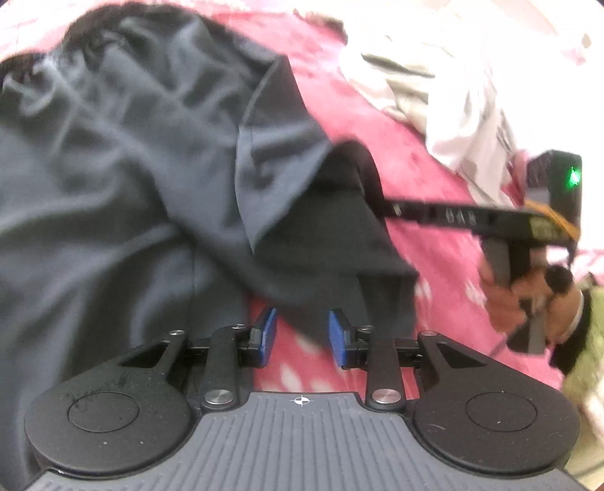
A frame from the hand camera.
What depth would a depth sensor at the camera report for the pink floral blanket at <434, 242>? Roughly 28.4 centimeters.
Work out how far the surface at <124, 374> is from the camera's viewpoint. The surface at <124, 374> sits about 6.2 centimeters away.
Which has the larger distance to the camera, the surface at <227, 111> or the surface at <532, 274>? My answer is the surface at <227, 111>.
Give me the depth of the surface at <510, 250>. It's roughly 15.5 centimeters from the lens.
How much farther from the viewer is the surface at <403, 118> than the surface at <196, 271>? About 18.2 centimeters.
